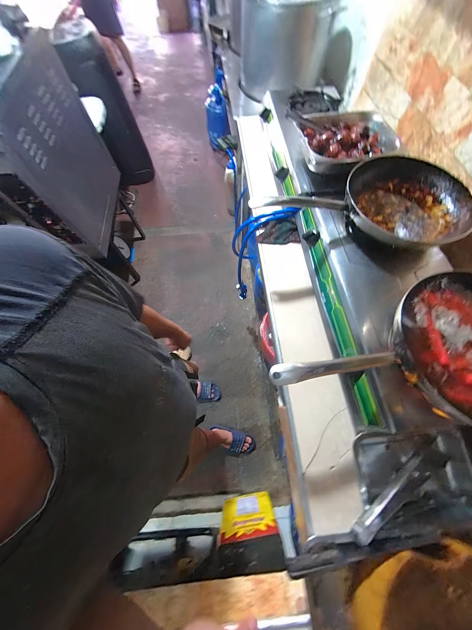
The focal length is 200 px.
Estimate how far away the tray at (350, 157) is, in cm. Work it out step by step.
Edge pixels: (303, 145), (399, 140)
Real size ≈ 32.2 cm
Size in pixels = sqrt((399 - 303)^2 + (145 - 140)^2) = 96 px
Depth = focal length * real size / size in pixels = 200 * 32.2 / 96 = 67.1 cm
